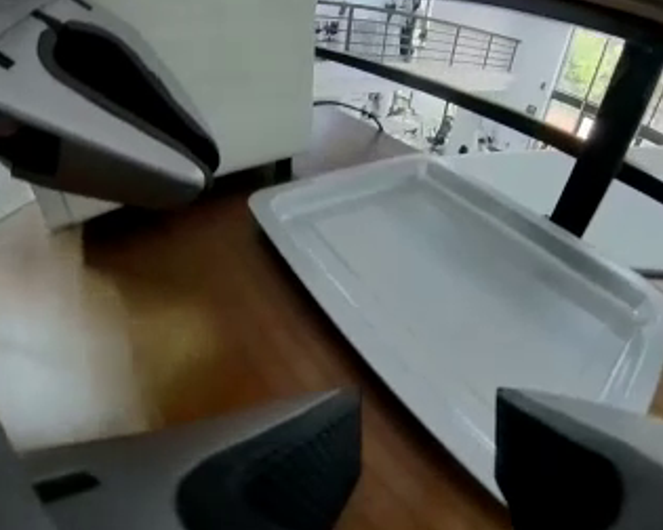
the surface at (x=598, y=125) camera distance (cm) = 28
Euclidean distance the surface at (x=415, y=337) to the surface at (x=243, y=200) (cm) = 21
depth of the surface at (x=537, y=364) (cm) = 17
